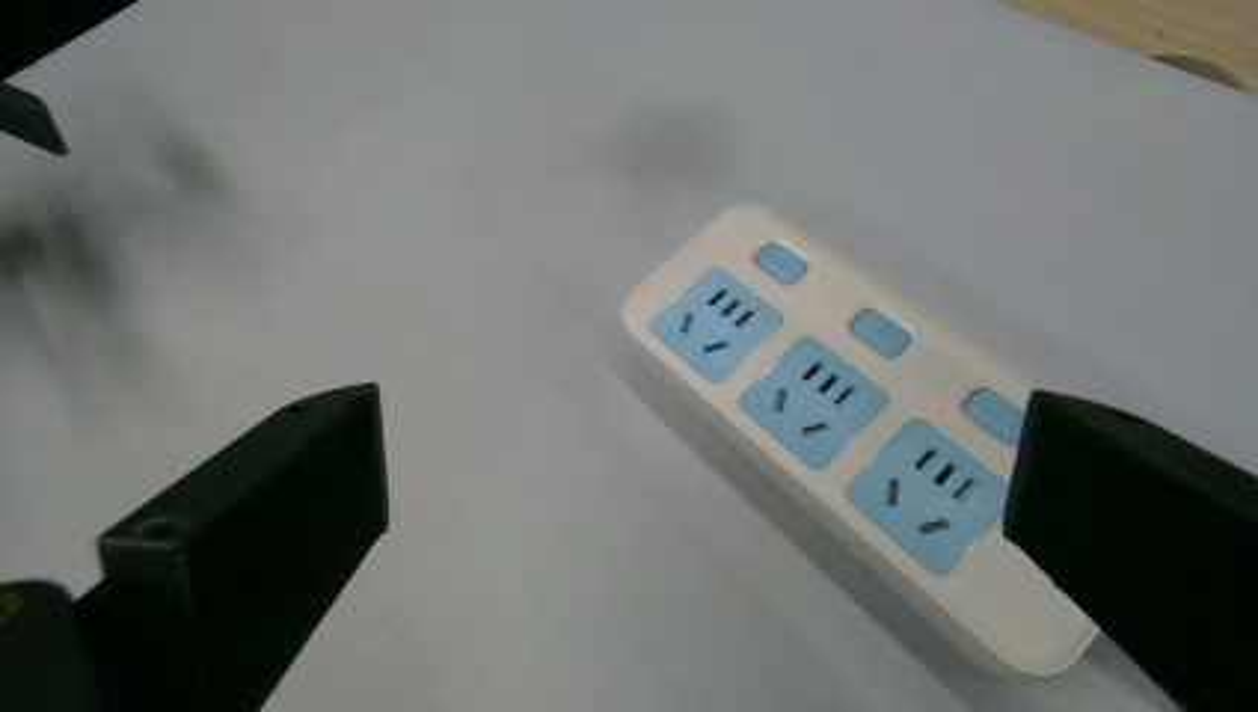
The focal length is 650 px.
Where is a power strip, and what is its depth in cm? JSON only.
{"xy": [853, 396], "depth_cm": 19.8}
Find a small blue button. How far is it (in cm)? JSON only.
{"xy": [778, 259], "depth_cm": 22.5}
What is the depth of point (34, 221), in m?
0.37
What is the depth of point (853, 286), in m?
0.21
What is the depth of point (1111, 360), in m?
0.21
